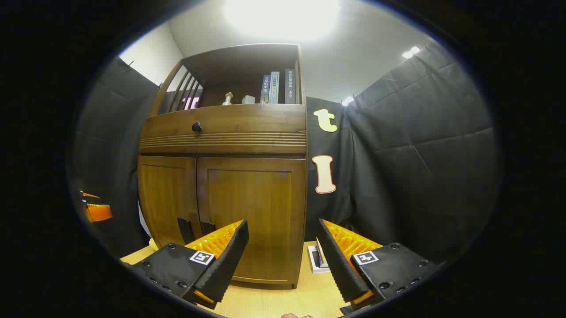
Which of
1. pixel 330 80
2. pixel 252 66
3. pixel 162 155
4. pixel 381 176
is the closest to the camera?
pixel 162 155

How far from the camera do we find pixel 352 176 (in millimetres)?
981

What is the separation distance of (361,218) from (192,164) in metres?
1.044

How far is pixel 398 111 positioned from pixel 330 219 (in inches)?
38.08

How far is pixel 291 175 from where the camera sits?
31.9 centimetres

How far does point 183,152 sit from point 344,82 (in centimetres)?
150.4

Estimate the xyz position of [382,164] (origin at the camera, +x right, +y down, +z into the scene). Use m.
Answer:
(0.635, 0.015, 0.759)

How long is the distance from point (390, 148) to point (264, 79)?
821mm

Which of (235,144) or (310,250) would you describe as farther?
(310,250)

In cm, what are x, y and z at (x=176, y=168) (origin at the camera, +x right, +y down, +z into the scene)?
(-26.8, 1.7, 28.4)

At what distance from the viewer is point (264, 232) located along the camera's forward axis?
301 millimetres

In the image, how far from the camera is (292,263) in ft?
0.991

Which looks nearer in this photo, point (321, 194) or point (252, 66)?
point (252, 66)

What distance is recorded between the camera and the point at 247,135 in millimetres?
307

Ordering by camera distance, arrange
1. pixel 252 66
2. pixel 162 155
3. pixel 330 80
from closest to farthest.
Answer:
1. pixel 162 155
2. pixel 252 66
3. pixel 330 80

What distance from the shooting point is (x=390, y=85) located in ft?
2.059

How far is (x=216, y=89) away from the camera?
0.745 m

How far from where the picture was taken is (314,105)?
46.62 inches

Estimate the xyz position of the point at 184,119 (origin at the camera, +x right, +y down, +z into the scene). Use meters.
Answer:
(-0.267, -0.130, 0.298)

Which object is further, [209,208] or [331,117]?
[331,117]

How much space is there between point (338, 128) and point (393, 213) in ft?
2.865

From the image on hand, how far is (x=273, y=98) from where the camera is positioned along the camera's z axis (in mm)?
475
